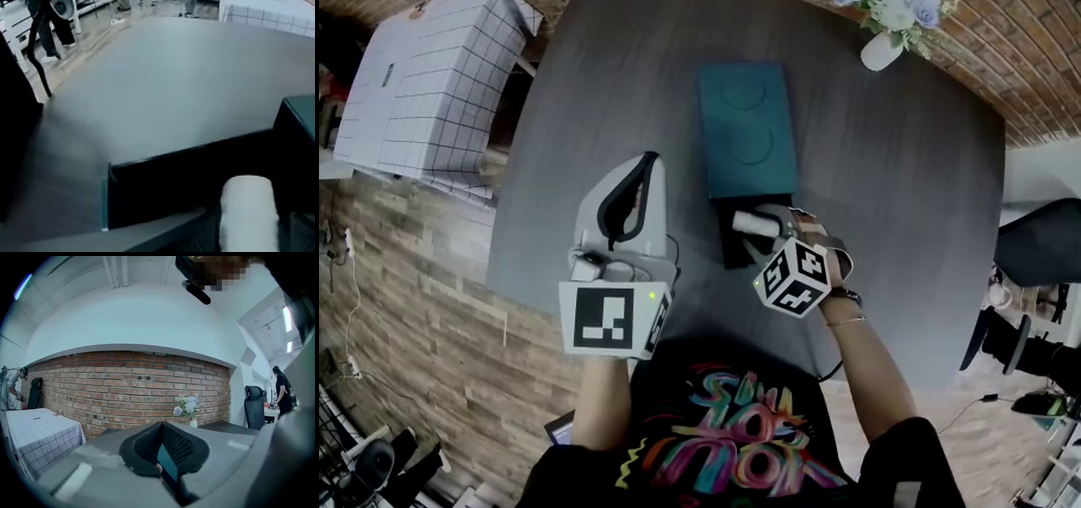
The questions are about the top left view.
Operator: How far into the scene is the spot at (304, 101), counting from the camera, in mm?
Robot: The depth is 102 millimetres.
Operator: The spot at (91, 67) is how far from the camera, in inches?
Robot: The camera is 13.2 inches from the spot at (91, 67).
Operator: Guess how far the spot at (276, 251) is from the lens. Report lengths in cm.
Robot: 7.1 centimetres.
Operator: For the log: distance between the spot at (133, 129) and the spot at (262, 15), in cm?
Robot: 74.7 centimetres
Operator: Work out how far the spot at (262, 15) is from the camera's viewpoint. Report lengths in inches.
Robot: Somewhere near 23.8 inches.
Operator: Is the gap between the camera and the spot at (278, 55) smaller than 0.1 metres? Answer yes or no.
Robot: No
